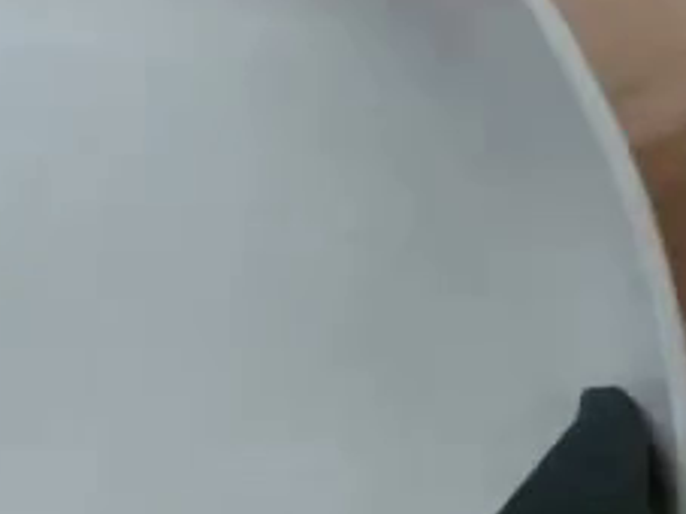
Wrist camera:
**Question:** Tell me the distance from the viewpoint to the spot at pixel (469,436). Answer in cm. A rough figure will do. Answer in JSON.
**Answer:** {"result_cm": 12}

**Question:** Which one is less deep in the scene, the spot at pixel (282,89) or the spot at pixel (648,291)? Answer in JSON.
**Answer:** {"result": "spot at pixel (648,291)"}

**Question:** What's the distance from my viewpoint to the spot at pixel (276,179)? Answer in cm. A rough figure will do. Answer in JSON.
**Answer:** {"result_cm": 12}

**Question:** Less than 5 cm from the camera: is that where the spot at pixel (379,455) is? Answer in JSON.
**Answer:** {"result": false}

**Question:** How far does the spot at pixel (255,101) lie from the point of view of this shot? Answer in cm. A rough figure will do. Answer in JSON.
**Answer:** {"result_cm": 12}

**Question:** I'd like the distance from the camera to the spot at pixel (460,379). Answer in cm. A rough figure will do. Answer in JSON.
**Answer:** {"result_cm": 12}

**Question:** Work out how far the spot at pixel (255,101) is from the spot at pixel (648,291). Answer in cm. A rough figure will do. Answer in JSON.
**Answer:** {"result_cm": 5}

